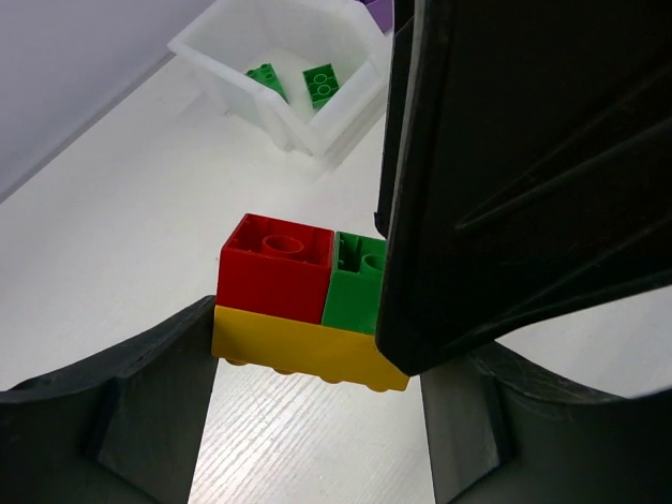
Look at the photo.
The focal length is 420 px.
Guess how far the spot at pixel (172, 38) is from the lens. Give it in cm. Tell me briefly.
Answer:
Approximately 52.6cm.
Guess how far the spot at pixel (599, 302) is from the lens. Give it in cm. Tell me briefly.
Answer:
Approximately 6.9cm.
Guess how far the spot at pixel (116, 221) is from the lens. Give it in cm. Tell me briefly.
Answer:
Approximately 41.7cm.
Guess how far the spot at pixel (482, 429) is from the lens. Give it in cm. Tell me briefly.
Answer:
Approximately 7.7cm.
Guess how far the spot at pixel (420, 270) is from the lens. Give it in cm. Tell me briefly.
Answer:
Approximately 7.5cm.
Guess how far the spot at pixel (518, 394) is from the lens. Give it in cm. Tell me briefly.
Answer:
Approximately 6.7cm.
distance from camera to the spot at pixel (639, 370)? Give it in cm. Tell me briefly.
Answer:
I'd estimate 29.6cm.
